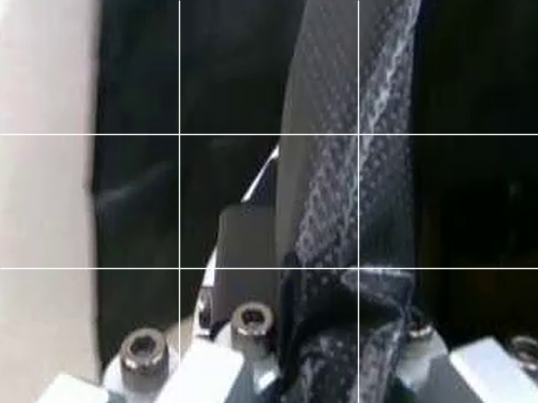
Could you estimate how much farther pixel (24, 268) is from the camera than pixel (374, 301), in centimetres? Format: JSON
{"answer_cm": 30.1}

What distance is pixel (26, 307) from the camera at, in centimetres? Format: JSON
{"answer_cm": 39.6}

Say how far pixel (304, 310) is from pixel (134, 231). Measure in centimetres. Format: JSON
{"answer_cm": 28.2}

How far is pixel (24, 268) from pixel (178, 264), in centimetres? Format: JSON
{"answer_cm": 11.2}

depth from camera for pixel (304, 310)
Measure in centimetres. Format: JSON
{"answer_cm": 8.7}

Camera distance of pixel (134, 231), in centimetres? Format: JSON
{"answer_cm": 35.2}

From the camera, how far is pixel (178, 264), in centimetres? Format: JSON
{"answer_cm": 40.0}

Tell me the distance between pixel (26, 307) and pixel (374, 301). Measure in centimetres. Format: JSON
{"answer_cm": 37.1}

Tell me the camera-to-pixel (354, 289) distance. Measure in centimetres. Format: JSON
{"answer_cm": 8.6}

